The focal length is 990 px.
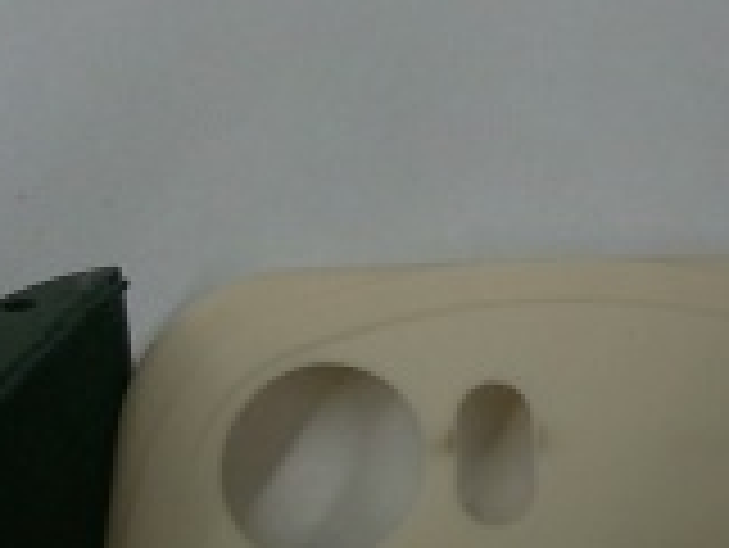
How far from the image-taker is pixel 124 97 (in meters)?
0.122

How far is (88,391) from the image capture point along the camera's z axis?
8.5 cm

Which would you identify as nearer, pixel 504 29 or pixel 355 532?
pixel 355 532

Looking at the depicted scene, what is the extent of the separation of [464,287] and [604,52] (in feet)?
0.160

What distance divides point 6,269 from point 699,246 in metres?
0.079

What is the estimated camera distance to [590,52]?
0.119 meters

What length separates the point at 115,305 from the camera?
0.296 ft

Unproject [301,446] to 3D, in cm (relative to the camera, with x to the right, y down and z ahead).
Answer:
(-0.6, 1.6, 9.1)

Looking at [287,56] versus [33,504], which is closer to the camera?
[33,504]

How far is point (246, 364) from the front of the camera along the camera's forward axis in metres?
0.087

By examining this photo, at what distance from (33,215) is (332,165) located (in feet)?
0.115

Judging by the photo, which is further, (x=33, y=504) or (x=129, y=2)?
(x=129, y=2)

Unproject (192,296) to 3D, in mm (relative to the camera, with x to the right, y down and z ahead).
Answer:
(-19, 2, 113)

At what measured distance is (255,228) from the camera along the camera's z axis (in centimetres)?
11.5

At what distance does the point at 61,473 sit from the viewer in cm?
8.1

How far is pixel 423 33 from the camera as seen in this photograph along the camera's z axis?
0.400 ft

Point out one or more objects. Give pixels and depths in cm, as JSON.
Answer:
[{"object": "cream-coloured soft plastic phone case", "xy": [572, 541], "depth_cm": 7.9}]

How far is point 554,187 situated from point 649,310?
0.033 metres
